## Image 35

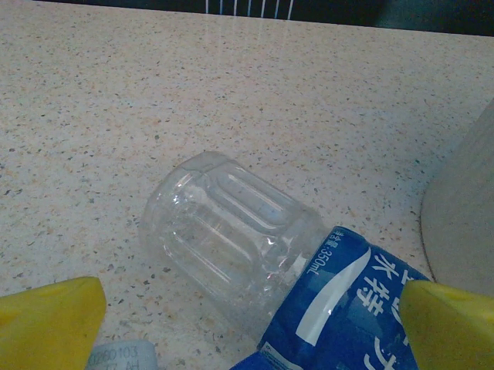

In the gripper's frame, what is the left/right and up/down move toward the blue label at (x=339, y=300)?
30 millimetres to the right, then 9 millimetres down
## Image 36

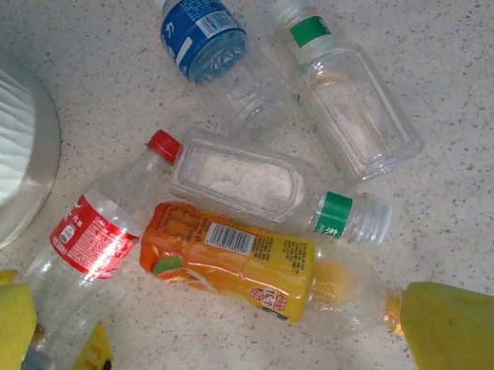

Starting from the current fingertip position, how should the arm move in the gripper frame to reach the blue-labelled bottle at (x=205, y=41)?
7 millimetres to the left, then 29 millimetres up, then 237 millimetres forward
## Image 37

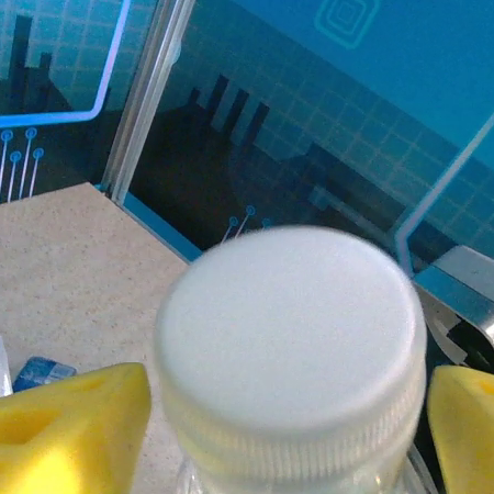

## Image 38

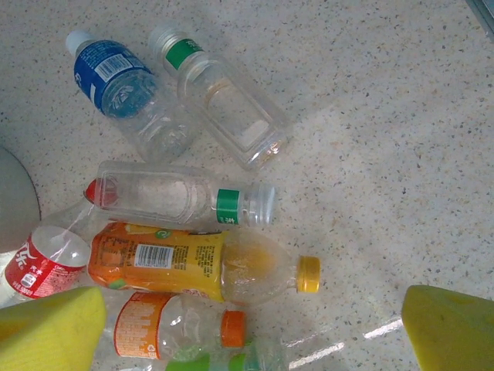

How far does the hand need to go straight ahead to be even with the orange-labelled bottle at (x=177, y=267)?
about 131 millimetres
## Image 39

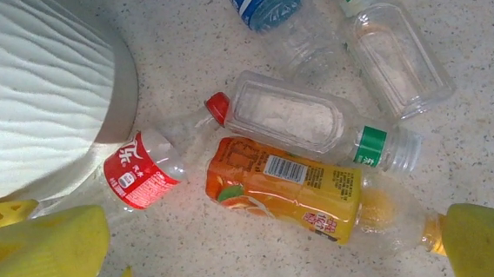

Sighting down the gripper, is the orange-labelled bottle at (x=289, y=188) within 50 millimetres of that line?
no
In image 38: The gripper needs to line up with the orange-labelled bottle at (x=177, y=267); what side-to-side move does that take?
61 millimetres to the left
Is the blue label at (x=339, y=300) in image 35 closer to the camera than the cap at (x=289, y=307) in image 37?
no
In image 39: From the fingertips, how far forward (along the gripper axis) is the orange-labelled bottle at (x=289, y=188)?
about 142 millimetres
